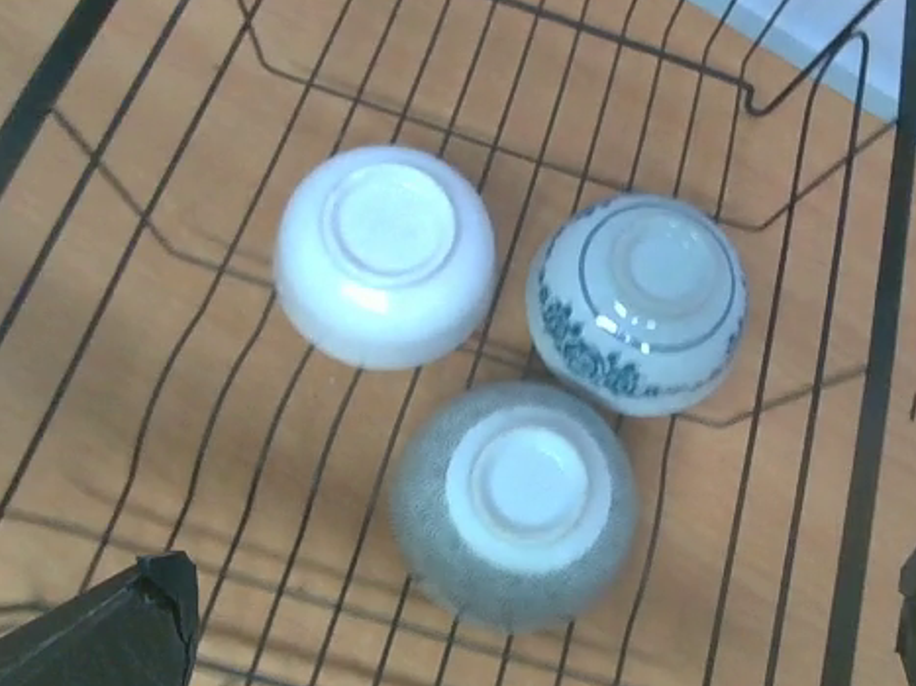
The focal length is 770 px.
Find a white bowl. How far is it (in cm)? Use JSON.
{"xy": [385, 257], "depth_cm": 34.3}
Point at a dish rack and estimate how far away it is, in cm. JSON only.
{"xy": [124, 398], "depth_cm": 37.4}
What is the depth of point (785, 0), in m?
0.438
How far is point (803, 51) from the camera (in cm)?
50.0
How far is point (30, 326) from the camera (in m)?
0.377
